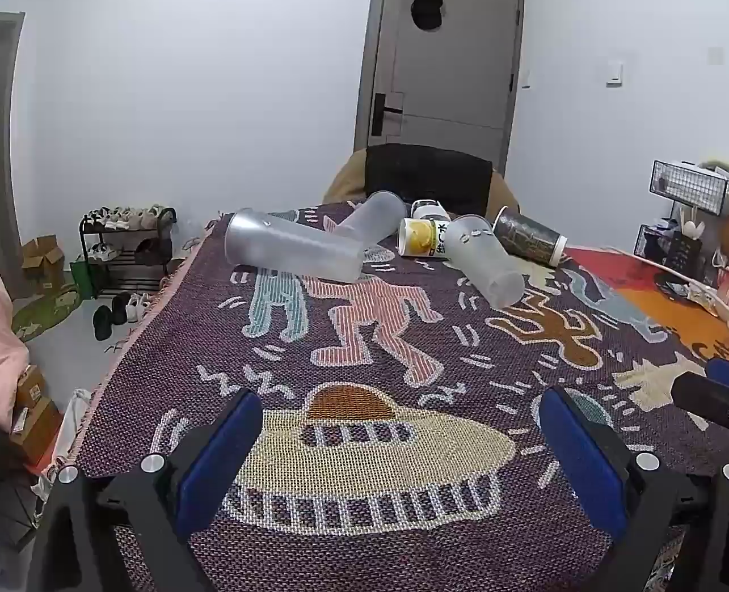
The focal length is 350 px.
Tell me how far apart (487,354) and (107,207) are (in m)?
2.315

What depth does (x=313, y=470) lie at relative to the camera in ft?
0.694

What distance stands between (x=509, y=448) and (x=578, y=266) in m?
0.489

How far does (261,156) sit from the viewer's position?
1730mm

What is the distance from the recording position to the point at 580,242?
123.6 centimetres

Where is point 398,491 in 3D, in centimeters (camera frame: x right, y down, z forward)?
(1.9, 12.6, 19.8)

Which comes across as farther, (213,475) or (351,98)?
(351,98)

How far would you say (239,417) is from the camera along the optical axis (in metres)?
0.095

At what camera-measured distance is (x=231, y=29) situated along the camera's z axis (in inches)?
53.43

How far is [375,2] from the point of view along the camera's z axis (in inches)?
53.53

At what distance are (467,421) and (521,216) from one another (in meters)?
0.463

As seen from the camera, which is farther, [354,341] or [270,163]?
[270,163]

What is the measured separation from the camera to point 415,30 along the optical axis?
145.2cm

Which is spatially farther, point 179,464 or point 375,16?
point 375,16

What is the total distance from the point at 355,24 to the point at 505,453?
1.957 metres

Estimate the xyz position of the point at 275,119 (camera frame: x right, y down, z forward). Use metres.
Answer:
(-0.488, -0.928, 1.642)

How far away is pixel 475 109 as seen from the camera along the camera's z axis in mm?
1687

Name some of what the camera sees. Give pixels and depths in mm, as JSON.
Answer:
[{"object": "shoe rack", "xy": [127, 247], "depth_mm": 1747}, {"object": "yellow-print cup", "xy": [425, 237], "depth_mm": 535}, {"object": "dark chair", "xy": [428, 176], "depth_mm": 793}, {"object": "patterned table cloth", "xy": [343, 582], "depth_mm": 142}]
